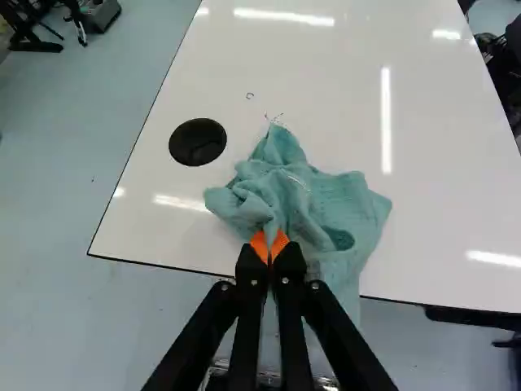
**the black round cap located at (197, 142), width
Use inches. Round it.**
Approximately 4 inches.

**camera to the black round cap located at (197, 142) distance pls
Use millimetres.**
Close to 299 millimetres.

